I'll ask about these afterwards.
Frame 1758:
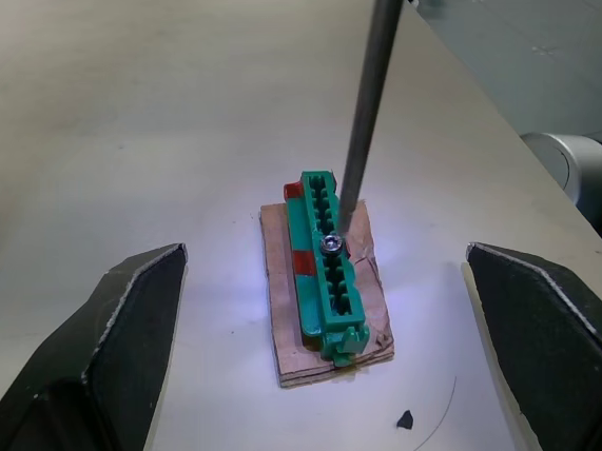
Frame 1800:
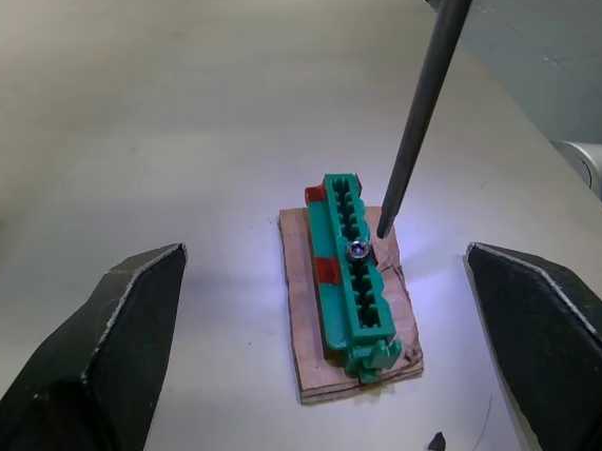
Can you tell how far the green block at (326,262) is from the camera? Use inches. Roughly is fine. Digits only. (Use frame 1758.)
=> 4
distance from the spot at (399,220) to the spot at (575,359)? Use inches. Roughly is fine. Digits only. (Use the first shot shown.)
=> 2
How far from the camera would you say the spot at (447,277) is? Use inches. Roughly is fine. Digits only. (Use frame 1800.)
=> 4
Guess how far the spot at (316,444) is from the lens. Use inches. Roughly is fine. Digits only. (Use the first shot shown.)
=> 3
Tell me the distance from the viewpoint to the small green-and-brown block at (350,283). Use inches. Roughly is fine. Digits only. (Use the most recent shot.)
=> 3
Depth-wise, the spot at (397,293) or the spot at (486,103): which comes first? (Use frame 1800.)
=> spot at (397,293)
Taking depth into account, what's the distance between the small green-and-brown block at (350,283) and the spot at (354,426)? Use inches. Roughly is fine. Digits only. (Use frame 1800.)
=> 1
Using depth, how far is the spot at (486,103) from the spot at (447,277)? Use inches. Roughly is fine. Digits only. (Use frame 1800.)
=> 3
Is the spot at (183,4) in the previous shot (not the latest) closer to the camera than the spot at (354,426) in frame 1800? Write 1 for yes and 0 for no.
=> 0
